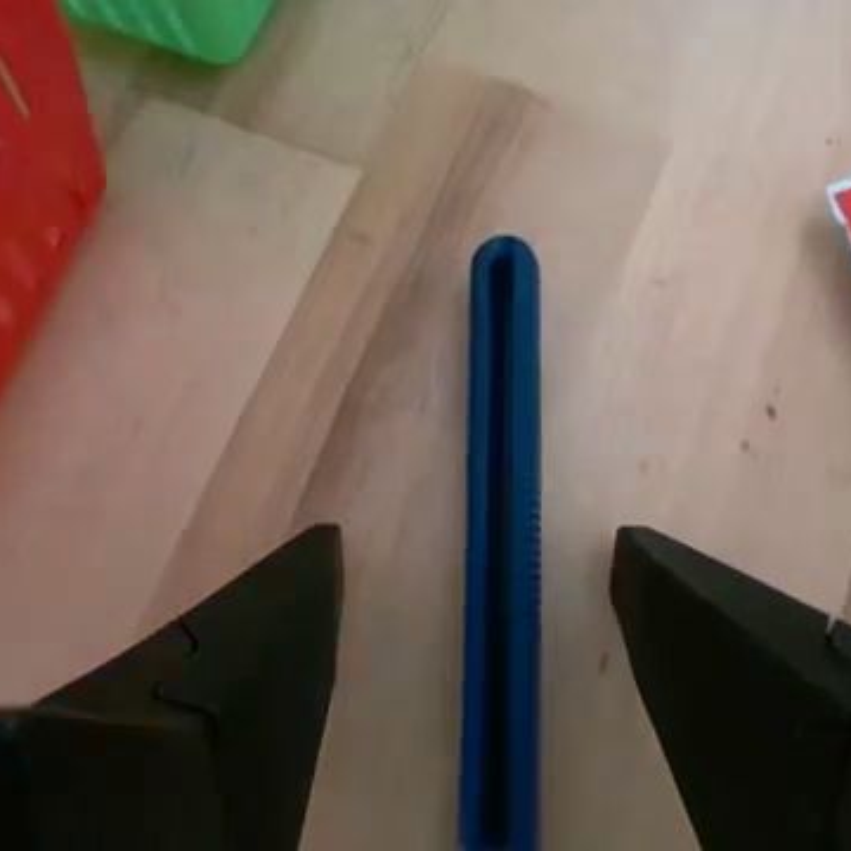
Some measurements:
the green bin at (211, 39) offset from gripper (L/R) (cm) = 4.3 left
Camera frame vertical offset sign from the gripper axis for the green bin = up
TCP approach distance the green bin (cm) = 4.0
